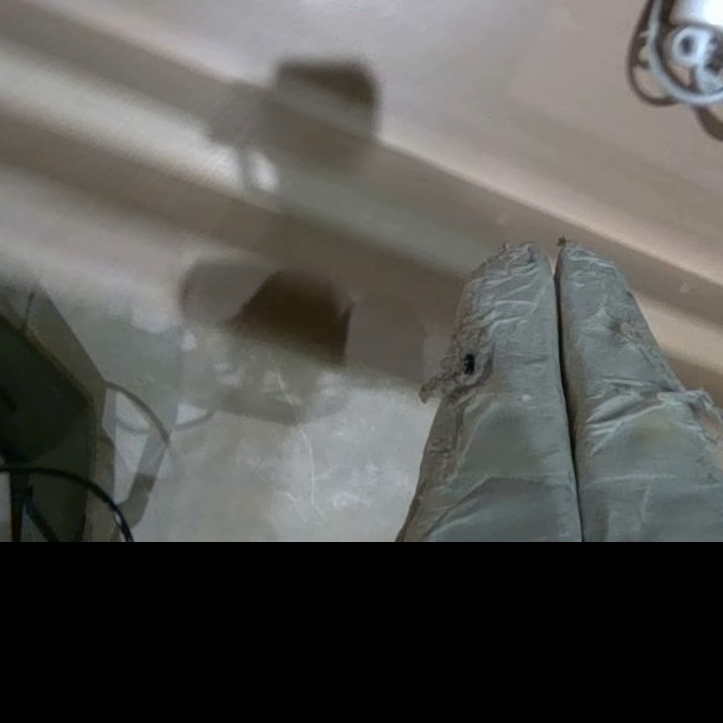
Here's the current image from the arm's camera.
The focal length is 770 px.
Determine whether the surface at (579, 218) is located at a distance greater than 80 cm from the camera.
No
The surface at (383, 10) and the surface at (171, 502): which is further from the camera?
surface at (171, 502)
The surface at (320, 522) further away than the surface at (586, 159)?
Yes
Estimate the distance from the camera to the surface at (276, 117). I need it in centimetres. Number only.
40.4
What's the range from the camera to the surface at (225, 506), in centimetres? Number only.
77.2
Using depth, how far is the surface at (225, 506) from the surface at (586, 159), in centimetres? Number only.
52.7
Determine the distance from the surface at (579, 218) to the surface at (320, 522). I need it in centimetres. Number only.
48.3
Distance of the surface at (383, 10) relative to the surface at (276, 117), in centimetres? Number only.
7.6
